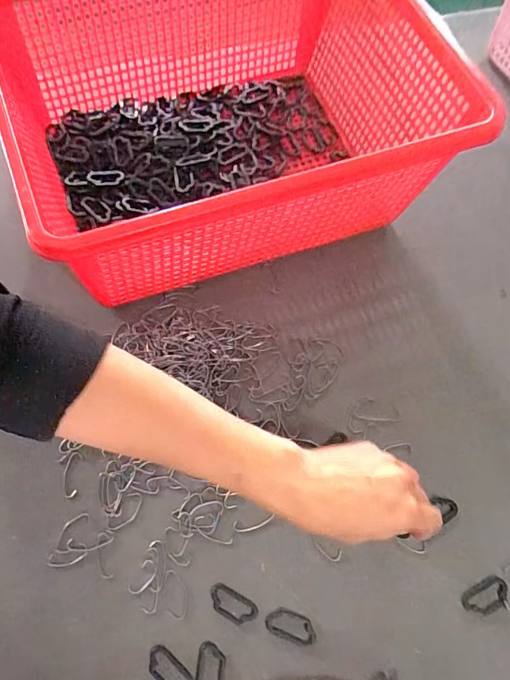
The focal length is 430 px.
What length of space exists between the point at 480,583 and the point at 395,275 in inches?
11.39

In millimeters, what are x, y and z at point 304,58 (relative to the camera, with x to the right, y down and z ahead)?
(46, -324, 620)

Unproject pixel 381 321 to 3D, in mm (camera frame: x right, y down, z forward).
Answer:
(115, -7, 453)

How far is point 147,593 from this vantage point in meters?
0.299

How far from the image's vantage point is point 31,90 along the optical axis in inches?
18.55

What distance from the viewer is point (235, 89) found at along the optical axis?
0.580 m

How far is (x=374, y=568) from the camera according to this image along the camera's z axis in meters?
0.337

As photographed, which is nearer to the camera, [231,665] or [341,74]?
[231,665]

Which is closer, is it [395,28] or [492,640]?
[492,640]

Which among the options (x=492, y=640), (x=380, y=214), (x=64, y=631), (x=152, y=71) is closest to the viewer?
(x=64, y=631)

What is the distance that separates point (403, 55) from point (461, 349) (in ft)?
0.911

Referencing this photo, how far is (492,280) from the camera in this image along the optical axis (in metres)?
0.493

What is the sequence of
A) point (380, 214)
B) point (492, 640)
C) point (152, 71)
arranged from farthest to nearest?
point (152, 71), point (380, 214), point (492, 640)

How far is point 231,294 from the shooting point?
1.447ft

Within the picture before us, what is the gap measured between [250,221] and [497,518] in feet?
1.046

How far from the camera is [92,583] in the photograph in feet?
0.973

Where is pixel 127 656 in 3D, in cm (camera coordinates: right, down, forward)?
(-9.7, 24.2, 27.5)

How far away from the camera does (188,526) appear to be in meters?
0.329

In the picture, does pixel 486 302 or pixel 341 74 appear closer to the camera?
pixel 486 302

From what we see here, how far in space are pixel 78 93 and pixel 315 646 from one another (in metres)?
0.579

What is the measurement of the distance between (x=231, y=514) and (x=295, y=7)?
558 mm

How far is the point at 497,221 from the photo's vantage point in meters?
0.520

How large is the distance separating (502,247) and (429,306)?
0.348ft
